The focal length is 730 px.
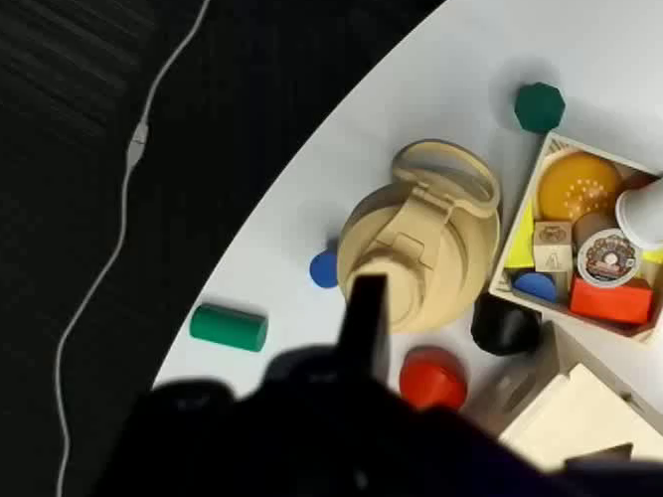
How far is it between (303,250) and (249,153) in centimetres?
72.8

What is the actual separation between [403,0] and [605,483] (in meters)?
1.234

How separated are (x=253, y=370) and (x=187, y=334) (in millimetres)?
67

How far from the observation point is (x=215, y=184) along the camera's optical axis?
137.0cm

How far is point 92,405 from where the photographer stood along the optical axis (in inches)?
59.40

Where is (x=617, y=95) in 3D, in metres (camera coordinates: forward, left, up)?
(0.565, -0.233, 0.125)

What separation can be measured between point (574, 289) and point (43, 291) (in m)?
1.188

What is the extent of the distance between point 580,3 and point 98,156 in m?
1.057

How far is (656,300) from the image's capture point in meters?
0.540

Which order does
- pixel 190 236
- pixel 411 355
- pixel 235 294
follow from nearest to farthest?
pixel 411 355 → pixel 235 294 → pixel 190 236

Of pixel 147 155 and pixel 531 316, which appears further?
pixel 147 155

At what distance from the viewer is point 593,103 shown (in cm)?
57.1

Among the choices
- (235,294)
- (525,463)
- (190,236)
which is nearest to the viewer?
(525,463)

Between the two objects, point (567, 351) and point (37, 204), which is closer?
point (567, 351)

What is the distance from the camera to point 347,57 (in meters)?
1.271

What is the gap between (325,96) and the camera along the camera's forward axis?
4.237ft

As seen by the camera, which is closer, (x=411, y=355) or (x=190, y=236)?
(x=411, y=355)

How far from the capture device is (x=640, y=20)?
0.552 m

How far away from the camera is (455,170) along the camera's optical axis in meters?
0.418

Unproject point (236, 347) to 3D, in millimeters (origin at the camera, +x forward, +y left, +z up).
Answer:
(648, 79, -84)

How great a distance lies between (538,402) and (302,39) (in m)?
0.952

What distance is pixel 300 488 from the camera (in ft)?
0.394

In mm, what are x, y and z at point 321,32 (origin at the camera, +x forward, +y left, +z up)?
(1275, 16, 377)
